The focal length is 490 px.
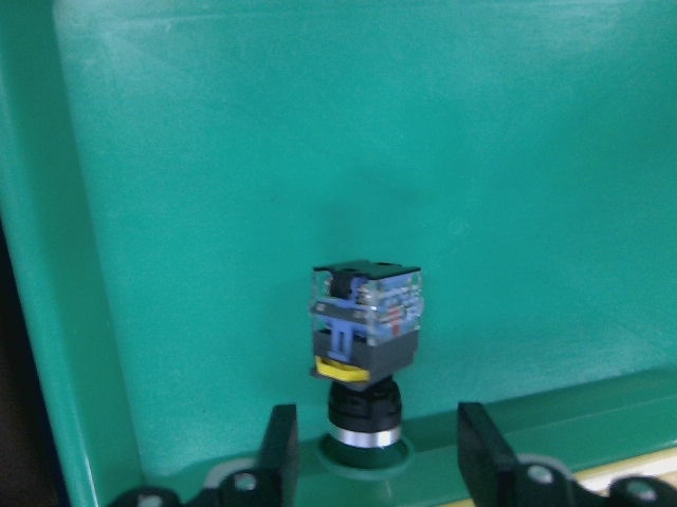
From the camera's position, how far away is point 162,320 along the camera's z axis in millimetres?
200

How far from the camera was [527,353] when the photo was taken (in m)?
0.238

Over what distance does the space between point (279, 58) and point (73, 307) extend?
120mm

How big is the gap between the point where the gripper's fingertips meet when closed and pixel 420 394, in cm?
7.5

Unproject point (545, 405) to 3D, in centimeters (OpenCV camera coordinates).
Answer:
(10.2, 7.6, 24.5)

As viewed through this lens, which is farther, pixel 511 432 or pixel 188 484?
pixel 511 432

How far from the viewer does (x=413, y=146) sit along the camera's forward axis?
0.679 feet

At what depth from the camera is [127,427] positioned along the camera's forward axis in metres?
0.202

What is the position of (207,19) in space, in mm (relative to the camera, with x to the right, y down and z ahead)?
(-49, -87, 182)

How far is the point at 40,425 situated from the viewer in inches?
7.85

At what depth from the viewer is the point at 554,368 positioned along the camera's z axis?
0.797 ft

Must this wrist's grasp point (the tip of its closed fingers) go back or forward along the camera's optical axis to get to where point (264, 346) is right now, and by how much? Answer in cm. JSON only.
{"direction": "forward", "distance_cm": 5.1}

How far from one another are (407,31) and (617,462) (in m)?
0.212

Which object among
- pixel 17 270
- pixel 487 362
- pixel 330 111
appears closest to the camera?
pixel 17 270

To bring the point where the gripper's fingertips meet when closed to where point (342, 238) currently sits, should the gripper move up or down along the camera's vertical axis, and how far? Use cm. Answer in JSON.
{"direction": "up", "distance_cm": 6.4}

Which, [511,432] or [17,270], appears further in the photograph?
[511,432]

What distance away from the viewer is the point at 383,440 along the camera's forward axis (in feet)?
0.607

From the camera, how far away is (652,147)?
0.757ft

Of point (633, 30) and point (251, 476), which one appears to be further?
point (633, 30)

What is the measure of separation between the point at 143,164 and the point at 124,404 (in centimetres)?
9.7

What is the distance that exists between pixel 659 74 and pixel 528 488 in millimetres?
207

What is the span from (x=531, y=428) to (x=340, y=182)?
0.511 ft

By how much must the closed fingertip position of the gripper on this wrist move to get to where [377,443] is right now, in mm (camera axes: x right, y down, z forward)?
(2, 13, 24)

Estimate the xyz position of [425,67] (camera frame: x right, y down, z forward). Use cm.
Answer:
(3.5, -7.7, 20.1)

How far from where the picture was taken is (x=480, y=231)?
0.725 ft

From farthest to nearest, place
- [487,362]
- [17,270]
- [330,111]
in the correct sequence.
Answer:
[487,362] > [330,111] > [17,270]
